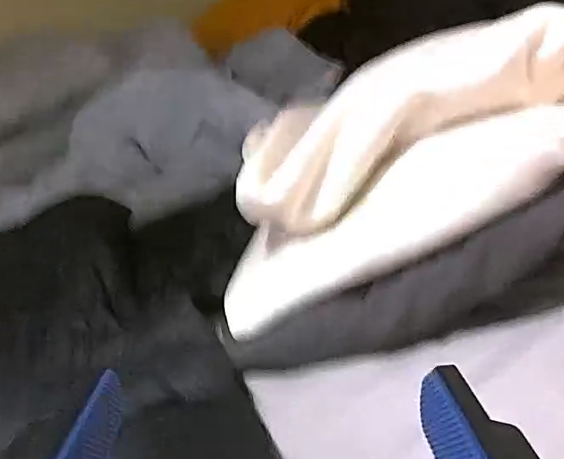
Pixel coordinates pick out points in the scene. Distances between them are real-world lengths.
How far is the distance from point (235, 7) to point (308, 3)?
0.155 meters

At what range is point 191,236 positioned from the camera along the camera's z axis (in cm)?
47.2

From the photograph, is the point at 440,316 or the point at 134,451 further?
the point at 440,316

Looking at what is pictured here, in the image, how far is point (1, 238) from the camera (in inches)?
19.87

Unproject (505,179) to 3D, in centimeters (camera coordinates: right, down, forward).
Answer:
(12.6, -2.8, 27.5)

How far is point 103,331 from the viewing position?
34.7 centimetres

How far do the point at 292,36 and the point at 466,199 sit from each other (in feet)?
2.385

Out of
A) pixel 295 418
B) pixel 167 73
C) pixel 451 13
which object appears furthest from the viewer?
pixel 167 73

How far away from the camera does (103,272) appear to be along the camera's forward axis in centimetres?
40.4

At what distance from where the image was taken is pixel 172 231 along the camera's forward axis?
50.1cm

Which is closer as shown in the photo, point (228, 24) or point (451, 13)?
point (451, 13)

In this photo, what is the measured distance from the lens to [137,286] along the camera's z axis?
41.8cm

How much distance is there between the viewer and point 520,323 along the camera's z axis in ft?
0.965

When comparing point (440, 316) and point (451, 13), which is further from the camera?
point (451, 13)

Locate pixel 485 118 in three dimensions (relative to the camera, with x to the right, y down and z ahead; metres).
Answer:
(0.121, -0.066, 0.290)

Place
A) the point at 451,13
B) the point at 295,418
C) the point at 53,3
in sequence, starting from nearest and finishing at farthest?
the point at 295,418 → the point at 451,13 → the point at 53,3

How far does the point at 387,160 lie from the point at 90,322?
232 mm

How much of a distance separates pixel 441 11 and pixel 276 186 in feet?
1.413

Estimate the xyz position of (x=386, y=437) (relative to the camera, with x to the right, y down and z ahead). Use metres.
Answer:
(0.053, 0.104, 0.245)

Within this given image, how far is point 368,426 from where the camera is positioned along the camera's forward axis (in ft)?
0.835

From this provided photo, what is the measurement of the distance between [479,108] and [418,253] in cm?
9.4

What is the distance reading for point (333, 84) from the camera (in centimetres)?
72.3
